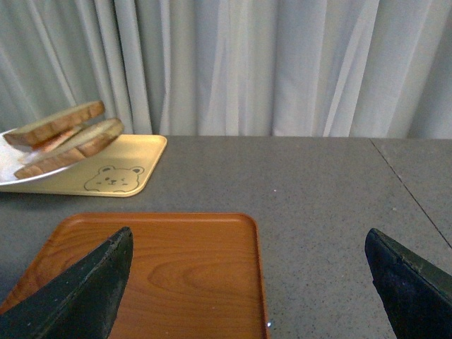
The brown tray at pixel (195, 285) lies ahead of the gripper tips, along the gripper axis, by 0.156 m.
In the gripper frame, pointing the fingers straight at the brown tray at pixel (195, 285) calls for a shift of 0.047 m to the left and 0.227 m down.
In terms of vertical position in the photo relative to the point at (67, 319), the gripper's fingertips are further up.
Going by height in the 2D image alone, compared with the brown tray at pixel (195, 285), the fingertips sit higher.
